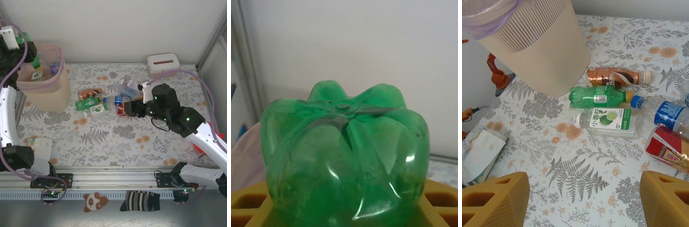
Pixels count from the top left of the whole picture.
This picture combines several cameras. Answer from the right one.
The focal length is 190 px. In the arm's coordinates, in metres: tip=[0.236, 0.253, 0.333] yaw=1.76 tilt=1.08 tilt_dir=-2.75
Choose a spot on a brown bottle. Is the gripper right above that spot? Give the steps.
Brown bottle: pixel (613, 76)
Going straight down, the gripper lands at: (646, 220)
Offset right in the image ≈ -0.019 m
Offset up in the image ≈ 0.315 m
Image right, in the arm's axes = (cos(yaw), sin(yaw)) = (cos(1.76), sin(1.76)) = (-0.188, 0.982)
Image up, in the arm's axes = (-sin(yaw), cos(yaw)) = (-0.982, -0.188)
Move = offset right × image right + offset up × image up = -0.019 × (-0.188, 0.982) + 0.315 × (-0.982, -0.188) = (-0.306, -0.078) m
New position = tip + move = (0.236, 0.253) + (-0.306, -0.078) = (-0.070, 0.175) m
Distance to move = √((-0.306)² + (-0.078)²) = 0.316 m
Lined up (within 0.02 m)? 0.316 ≥ 0.02, so no
